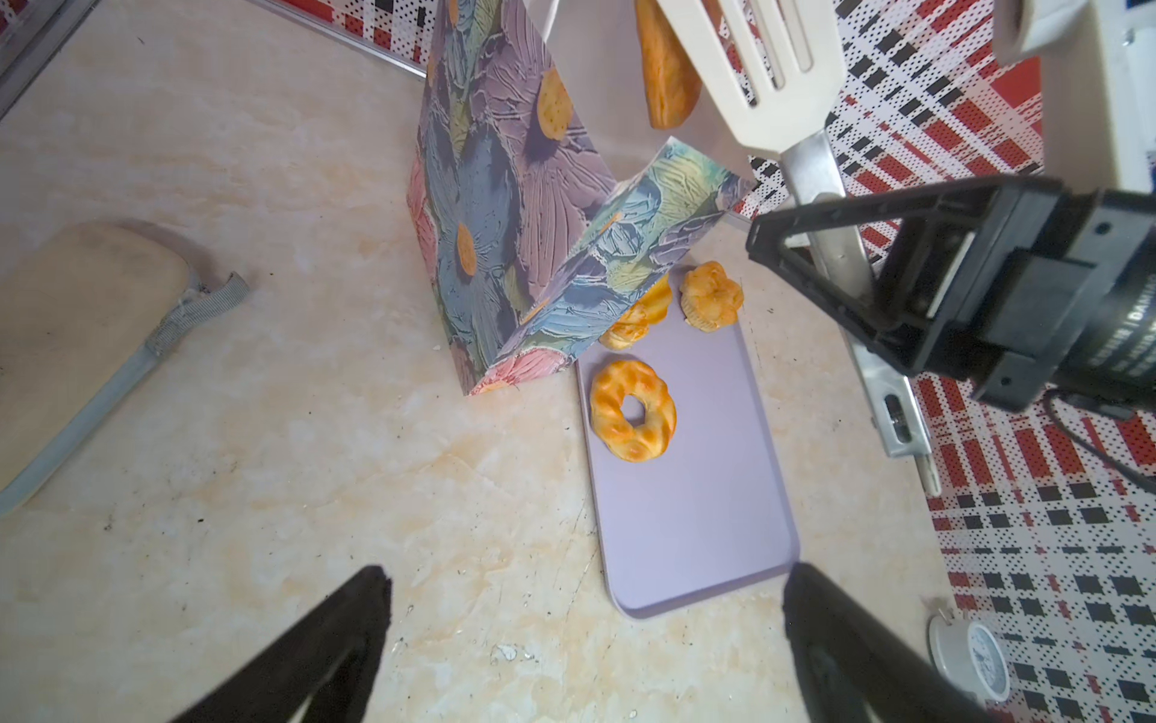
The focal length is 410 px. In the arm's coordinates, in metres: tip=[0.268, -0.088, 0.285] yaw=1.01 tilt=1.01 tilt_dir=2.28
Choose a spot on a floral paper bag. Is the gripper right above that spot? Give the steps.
Floral paper bag: at (500, 219)
Spot straight below the gripper: (432, 586)
Error right in the picture ~ -0.012 m, ignoring height (the point only appears right of the landing spot because of the viewpoint)
Error up in the picture ~ 0.181 m
Picture right, in the arm's axes = (cos(yaw), sin(yaw)) = (cos(1.01), sin(1.01)) = (0.532, 0.847)
Picture up, in the arm's axes = (-sin(yaw), cos(yaw)) = (-0.847, 0.532)
Move = error right * picture right + error up * picture up = -0.012 * (0.532, 0.847) + 0.181 * (-0.847, 0.532) = (-0.160, 0.086) m
Target = tip + move = (0.268, -0.088) + (-0.160, 0.086) = (0.108, -0.002) m
Length of the move = sqrt((-0.160)**2 + 0.086**2) = 0.182 m
Lined up (within 0.02 m)? 0.182 >= 0.02, so no
